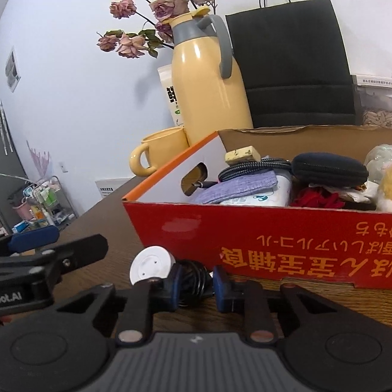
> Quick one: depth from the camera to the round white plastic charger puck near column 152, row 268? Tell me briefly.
Estimated at 15.4 cm.
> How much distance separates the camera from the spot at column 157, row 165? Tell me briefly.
Maybe 45.9 cm.
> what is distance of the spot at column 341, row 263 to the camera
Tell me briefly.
I'd estimate 12.0 cm.
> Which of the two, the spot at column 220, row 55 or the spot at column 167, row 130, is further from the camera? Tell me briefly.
It would be the spot at column 167, row 130.
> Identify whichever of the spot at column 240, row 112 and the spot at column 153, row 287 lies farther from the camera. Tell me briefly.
It's the spot at column 240, row 112.
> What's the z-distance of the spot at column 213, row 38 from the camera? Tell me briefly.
Close to 34.7 cm.
